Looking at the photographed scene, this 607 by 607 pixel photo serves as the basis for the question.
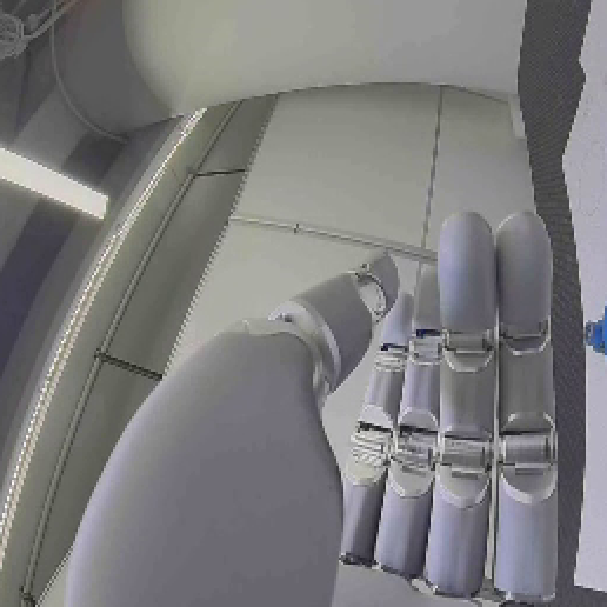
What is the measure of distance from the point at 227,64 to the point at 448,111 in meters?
1.031

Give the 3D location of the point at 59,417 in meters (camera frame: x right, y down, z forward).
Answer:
(-1.376, 0.449, 1.442)

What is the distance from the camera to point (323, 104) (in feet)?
5.045

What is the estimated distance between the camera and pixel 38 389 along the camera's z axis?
116.6 cm

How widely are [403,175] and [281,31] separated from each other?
2.293 ft

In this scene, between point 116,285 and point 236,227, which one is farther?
point 116,285

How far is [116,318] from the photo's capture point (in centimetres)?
183.0

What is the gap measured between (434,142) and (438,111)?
185mm

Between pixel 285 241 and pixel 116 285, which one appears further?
pixel 116 285

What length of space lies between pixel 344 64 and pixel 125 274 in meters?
1.584

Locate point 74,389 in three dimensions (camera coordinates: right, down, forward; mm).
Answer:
(-1334, 341, 1549)

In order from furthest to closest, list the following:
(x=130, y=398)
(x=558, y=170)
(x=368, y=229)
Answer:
(x=130, y=398) → (x=368, y=229) → (x=558, y=170)

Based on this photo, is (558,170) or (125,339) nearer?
(558,170)

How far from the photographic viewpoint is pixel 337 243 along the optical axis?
47.95 inches

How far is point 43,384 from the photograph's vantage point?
1182 mm

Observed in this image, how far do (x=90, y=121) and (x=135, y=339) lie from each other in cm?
112.0

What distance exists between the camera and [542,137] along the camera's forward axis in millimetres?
393

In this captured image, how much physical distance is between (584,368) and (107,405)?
81.08 inches

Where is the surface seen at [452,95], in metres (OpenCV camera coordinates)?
(0.717, -0.854, 1.395)

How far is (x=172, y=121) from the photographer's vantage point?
1809 millimetres

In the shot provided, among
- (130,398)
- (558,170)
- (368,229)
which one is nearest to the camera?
(558,170)

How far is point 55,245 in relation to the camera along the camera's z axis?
153.6 cm

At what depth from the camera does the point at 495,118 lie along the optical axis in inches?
51.07
